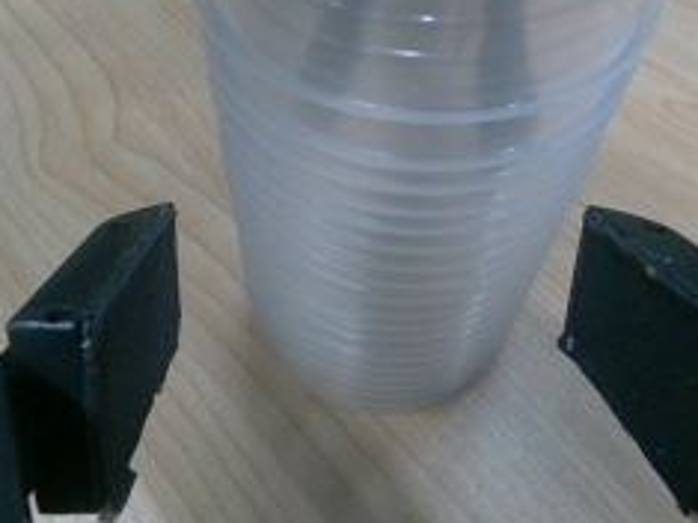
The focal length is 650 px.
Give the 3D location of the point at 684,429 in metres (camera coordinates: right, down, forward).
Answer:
(0.039, 0.020, 0.079)

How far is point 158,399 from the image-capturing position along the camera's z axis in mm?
162

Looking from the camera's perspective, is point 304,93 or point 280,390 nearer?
point 304,93

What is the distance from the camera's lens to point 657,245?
8.8 cm

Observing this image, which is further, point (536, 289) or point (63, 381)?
point (536, 289)

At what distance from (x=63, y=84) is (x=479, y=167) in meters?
0.19

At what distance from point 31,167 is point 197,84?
0.210 feet

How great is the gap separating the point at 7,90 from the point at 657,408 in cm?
22.7

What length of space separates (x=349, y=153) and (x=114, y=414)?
46mm

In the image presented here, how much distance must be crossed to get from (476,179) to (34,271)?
0.14m

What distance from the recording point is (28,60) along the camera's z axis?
0.23 metres

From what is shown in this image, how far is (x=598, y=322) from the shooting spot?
96mm

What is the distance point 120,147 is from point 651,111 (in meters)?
0.18

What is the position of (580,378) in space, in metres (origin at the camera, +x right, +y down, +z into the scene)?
(0.059, 0.030, 0.171)

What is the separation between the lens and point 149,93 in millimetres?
223

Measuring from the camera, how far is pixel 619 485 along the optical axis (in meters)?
0.16

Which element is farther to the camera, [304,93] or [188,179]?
[188,179]

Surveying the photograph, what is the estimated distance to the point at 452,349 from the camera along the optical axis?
140mm

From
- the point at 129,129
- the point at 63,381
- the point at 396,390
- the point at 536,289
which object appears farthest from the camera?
the point at 129,129

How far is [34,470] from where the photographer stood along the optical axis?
0.235 ft

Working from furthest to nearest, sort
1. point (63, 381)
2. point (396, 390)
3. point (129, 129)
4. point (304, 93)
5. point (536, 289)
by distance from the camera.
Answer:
point (129, 129), point (536, 289), point (396, 390), point (304, 93), point (63, 381)

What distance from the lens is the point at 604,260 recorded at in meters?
0.09

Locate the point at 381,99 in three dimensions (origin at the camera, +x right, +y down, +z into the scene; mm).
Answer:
(4, -22, 86)
